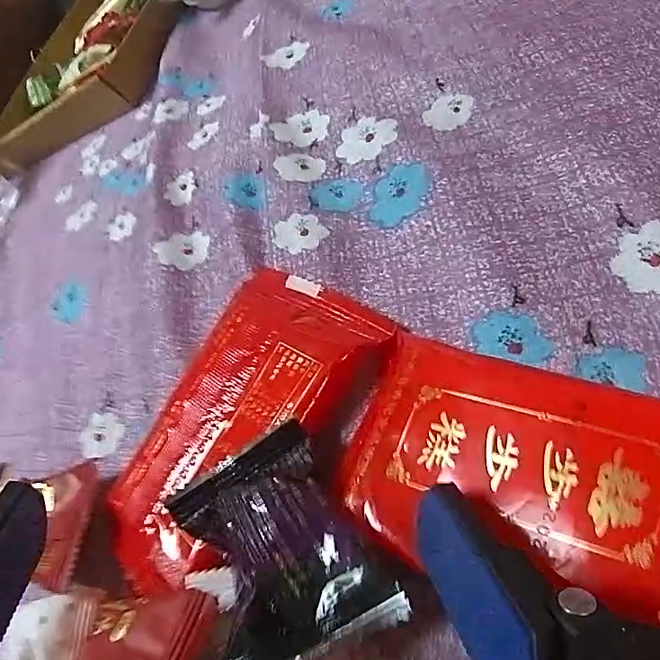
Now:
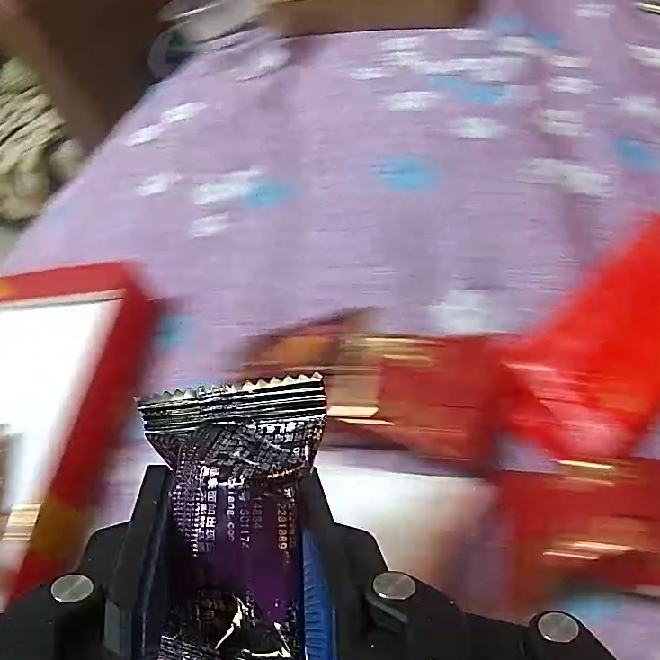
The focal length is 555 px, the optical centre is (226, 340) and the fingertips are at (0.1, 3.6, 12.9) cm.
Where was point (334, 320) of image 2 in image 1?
out of view
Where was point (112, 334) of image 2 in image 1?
out of view
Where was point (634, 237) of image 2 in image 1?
[230, 298]
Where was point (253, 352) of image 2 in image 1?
out of view
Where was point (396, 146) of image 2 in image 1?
[68, 272]
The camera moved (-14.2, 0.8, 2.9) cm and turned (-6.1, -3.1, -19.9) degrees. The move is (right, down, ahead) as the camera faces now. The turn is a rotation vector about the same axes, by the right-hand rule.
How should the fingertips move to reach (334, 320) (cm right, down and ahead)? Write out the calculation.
Match in image 1: out of view, so can't triangulate
Depth by eye ≈ 20.4 cm
Right of the camera = (x - centre x) · depth / focal length = (334 - 226) · 20.4 / 555 = 4.0 cm
Down from the camera = (y - centre y) · depth / focal length = (320 - 340) · 20.4 / 555 = -0.7 cm
Offset = (right, down, depth) - fingertips = (4.0, -0.7, 20.4) - (0.1, 3.6, 12.9) = (3.9, -4.3, 7.5) cm
If I closed now, would that point be between the fingertips? no
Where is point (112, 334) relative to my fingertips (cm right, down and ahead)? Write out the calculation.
Match in image 1: out of view, so can't triangulate
Depth by eye ≈ 26.4 cm
Right of the camera = (x - centre x) · depth / focal length = (112 - 226) · 26.4 / 555 = -5.4 cm
Down from the camera = (y - centre y) · depth / focal length = (334 - 340) · 26.4 / 555 = -0.3 cm
Offset = (right, down, depth) - fingertips = (-5.4, -0.3, 26.4) - (0.1, 3.6, 12.9) = (-5.5, -3.9, 13.5) cm
If I closed now, would that point be between the fingertips? no
